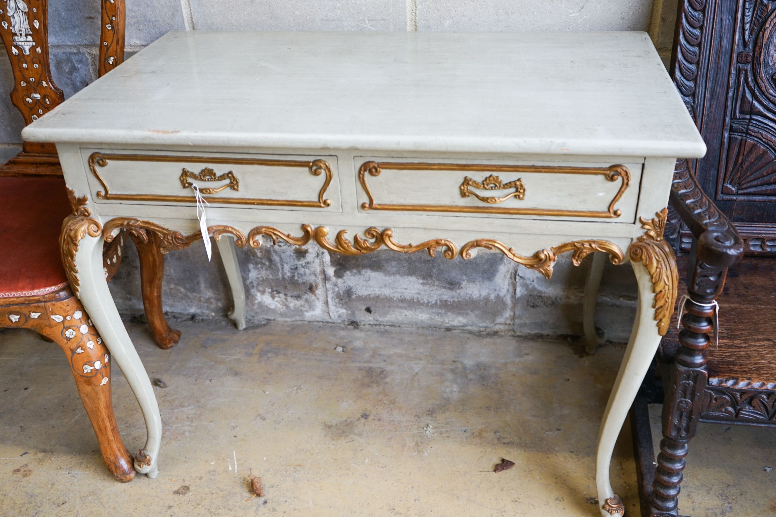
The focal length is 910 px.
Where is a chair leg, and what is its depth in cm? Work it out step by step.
Location: (154, 289)
Opposite edges: (147, 232), (164, 348)
Apparent size = sqrt((164 - 147)^2 + (348 - 232)^2) = 117 px
Actual size: about 25.9 cm
Distance = focal length * actual size / apparent size = 910 * 25.9 / 117 = 201.4 cm
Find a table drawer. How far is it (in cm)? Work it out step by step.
Location: (502, 189)
Opposite edges: (360, 184), (637, 191)
Apparent size = sqrt((637 - 360)^2 + (191 - 184)^2) = 277 px
Actual size: about 40.6 cm
Distance = focal length * actual size / apparent size = 910 * 40.6 / 277 = 133.4 cm
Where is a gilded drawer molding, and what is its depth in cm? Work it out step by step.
Location: (493, 186)
Opposite edges: (361, 184), (626, 188)
Apparent size = sqrt((626 - 361)^2 + (188 - 184)^2) = 265 px
Actual size: about 38.8 cm
Distance = focal length * actual size / apparent size = 910 * 38.8 / 265 = 133.2 cm
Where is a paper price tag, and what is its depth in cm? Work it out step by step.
Location: (202, 221)
Opposite edges: (195, 185), (209, 260)
Apparent size = sqrt((209 - 195)^2 + (260 - 185)^2) = 76 px
Actual size: about 12.0 cm
Distance = focal length * actual size / apparent size = 910 * 12.0 / 76 = 143.7 cm
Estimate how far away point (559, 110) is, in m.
1.347
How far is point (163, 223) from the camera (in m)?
1.468
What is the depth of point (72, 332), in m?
1.558
